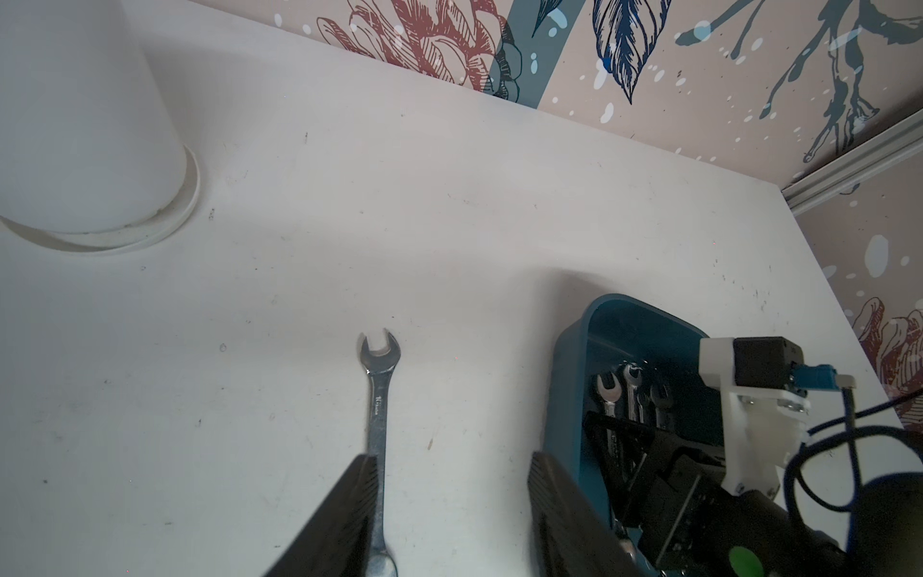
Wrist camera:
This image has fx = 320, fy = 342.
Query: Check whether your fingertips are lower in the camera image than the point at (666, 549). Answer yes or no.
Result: No
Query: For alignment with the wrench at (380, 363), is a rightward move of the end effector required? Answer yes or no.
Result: No
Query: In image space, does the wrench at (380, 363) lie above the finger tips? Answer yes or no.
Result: Yes
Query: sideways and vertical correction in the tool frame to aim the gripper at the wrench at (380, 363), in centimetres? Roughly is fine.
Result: Left by 6 centimetres / down by 9 centimetres
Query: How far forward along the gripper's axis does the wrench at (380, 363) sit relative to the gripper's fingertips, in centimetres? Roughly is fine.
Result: 15 centimetres
